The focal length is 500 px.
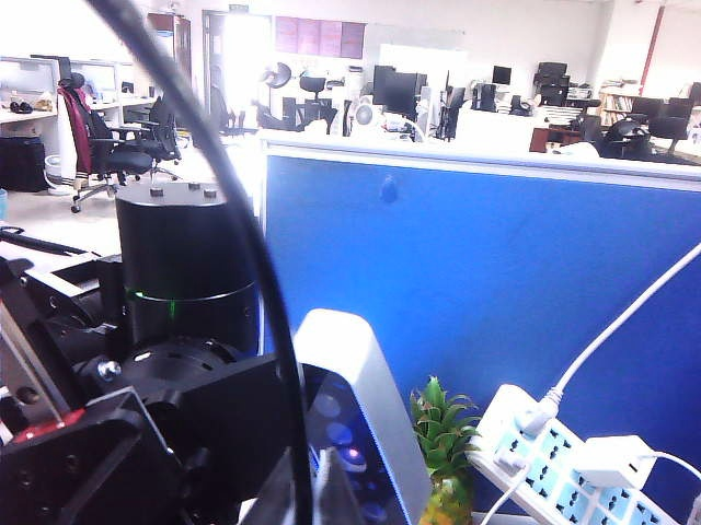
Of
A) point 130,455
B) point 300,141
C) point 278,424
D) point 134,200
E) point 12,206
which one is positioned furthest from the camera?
point 12,206

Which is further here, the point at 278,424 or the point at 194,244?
the point at 194,244

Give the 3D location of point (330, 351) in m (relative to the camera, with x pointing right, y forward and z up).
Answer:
(-0.008, 0.143, -0.026)

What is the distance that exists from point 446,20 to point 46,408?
6213mm

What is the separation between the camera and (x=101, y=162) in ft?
13.27

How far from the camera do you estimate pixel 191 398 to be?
6.62 inches

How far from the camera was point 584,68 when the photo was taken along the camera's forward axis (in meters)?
5.76

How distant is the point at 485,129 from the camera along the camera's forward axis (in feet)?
8.10

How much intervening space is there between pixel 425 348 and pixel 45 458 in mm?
459

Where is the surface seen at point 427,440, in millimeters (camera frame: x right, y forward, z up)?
(76, 536, -193)

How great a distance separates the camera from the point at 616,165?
0.51m

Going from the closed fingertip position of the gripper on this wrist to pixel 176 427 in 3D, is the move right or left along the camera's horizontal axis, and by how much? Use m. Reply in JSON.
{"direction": "left", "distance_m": 0.050}

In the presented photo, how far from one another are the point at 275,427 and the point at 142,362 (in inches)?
2.68

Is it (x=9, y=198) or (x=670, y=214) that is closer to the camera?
(x=670, y=214)

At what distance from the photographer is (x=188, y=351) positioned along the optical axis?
216 mm

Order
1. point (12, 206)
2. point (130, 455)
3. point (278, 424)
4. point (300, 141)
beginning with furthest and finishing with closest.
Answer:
point (12, 206) → point (300, 141) → point (278, 424) → point (130, 455)

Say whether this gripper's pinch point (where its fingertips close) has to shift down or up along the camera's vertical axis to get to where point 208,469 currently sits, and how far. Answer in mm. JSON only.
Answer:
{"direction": "down", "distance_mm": 33}

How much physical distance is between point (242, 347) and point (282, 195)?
0.28 metres

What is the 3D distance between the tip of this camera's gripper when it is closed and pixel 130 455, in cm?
7.0

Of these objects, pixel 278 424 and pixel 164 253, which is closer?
pixel 278 424

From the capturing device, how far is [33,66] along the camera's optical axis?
153.46 inches

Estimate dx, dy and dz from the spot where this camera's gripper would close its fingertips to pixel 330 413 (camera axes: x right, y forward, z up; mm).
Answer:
(1, 50, -8)

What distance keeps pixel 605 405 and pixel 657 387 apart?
62mm

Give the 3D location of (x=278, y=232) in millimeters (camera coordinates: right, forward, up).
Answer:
(-83, 527, 30)

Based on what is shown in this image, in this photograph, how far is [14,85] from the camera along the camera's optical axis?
392.5cm

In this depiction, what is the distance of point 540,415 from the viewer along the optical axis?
0.54 meters

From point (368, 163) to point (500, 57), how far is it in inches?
232.53
